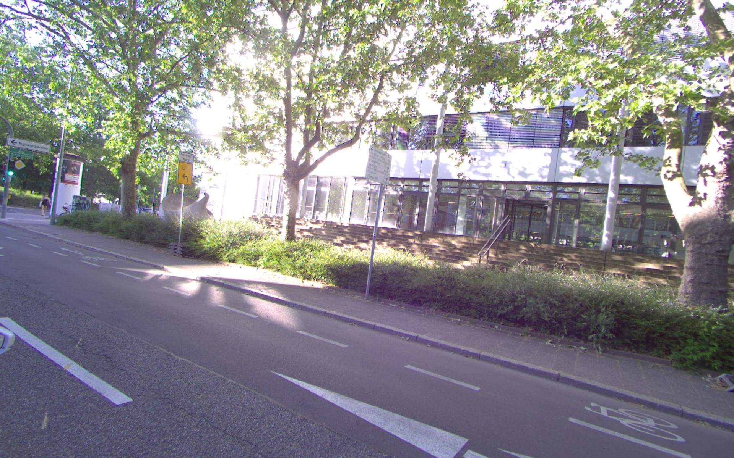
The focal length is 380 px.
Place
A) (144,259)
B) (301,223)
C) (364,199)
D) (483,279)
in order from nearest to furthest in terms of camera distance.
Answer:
(483,279), (144,259), (301,223), (364,199)

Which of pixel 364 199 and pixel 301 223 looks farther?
pixel 364 199

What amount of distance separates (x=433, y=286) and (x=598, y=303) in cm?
331

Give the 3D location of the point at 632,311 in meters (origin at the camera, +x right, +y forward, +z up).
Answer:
(4.67, 6.66, -1.23)

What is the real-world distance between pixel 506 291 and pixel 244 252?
25.8 ft

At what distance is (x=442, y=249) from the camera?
16.4 metres

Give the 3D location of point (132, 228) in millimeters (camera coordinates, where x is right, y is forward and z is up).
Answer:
(-9723, 15495, 419)

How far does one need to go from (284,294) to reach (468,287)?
4.27 meters

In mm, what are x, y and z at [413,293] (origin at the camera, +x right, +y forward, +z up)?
(1058, 8935, -1238)

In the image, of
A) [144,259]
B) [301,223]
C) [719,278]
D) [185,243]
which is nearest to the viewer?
[719,278]

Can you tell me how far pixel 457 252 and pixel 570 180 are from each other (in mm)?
7655

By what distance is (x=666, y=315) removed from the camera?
6435 mm

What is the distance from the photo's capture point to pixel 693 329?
20.3 ft

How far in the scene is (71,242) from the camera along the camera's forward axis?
13869 mm

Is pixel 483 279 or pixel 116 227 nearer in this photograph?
pixel 483 279

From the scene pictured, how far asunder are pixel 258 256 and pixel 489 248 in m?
8.25

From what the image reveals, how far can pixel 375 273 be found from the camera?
32.3 ft

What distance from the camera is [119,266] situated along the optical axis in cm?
1034

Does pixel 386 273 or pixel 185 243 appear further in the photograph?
pixel 185 243

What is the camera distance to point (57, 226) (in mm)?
19253

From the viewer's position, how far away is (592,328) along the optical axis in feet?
22.6

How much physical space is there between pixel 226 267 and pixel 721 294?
38.9ft

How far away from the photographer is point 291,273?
10.8 metres
